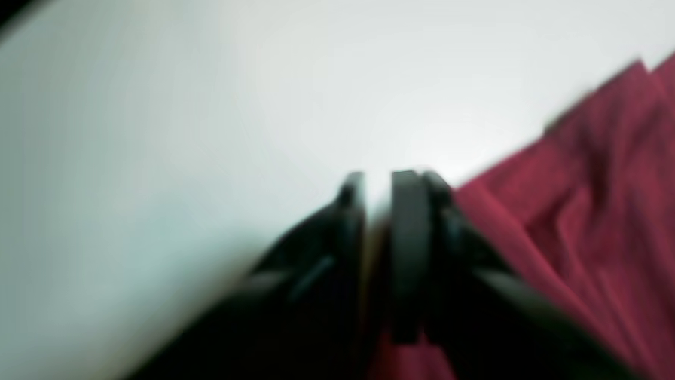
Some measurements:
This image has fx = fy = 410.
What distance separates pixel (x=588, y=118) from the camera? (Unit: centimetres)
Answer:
It's about 19.0 cm away.
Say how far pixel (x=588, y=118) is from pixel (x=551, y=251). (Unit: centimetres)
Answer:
About 7.3 cm apart.
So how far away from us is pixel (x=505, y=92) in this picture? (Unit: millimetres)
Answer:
About 200 mm.
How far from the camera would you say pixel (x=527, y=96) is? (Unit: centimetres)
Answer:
It's about 20.1 cm away.
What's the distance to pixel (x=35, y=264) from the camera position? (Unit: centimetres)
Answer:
Looks like 15.6 cm.
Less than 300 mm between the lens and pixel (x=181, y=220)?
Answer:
Yep.
